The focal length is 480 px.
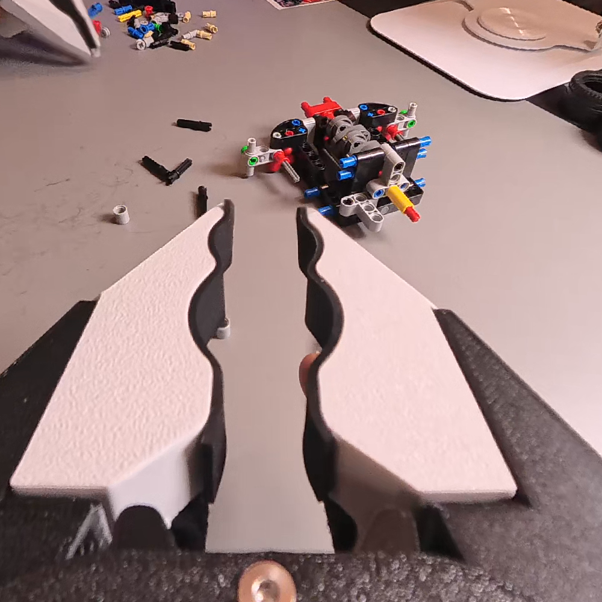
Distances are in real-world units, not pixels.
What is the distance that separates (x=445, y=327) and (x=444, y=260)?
17.6 cm

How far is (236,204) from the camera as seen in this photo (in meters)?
0.27

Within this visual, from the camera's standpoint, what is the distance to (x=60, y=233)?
247mm

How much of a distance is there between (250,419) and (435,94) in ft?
0.96

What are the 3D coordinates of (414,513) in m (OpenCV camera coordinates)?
(0.014, 0.027, 0.067)

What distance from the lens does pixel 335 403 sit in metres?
0.08

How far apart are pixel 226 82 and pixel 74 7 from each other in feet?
0.39

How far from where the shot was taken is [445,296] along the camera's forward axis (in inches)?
9.65

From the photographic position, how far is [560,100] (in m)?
0.37

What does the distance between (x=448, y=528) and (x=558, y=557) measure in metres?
0.01

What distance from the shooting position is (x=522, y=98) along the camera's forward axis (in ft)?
1.19

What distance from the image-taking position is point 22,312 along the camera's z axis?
0.22 metres

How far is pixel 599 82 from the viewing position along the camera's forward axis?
357mm

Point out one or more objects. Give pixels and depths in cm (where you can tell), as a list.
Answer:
- half-built car (342,161)
- grey bush (121,214): 24.9 cm

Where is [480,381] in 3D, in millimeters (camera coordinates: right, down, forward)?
(29, 12, 82)
